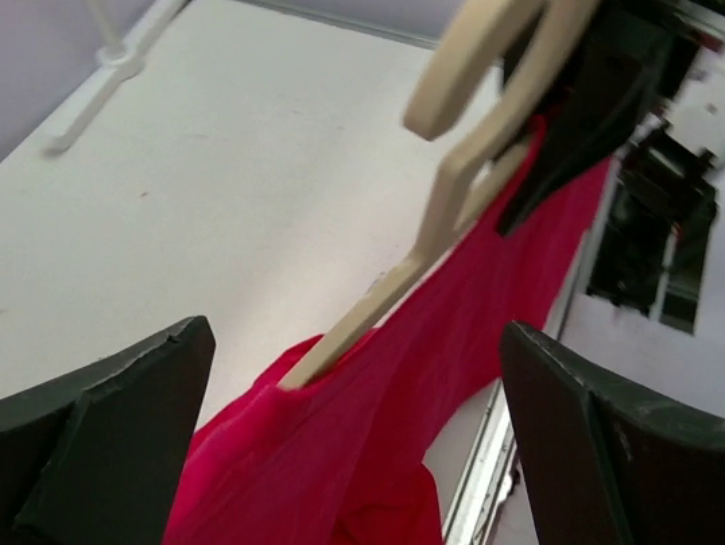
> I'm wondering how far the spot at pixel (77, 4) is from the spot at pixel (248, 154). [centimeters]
31.7
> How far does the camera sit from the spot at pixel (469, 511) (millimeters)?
475
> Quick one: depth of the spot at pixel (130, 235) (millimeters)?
651
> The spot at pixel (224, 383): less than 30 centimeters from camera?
No.
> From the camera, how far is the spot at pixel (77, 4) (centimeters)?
72.2
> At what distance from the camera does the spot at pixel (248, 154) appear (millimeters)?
709
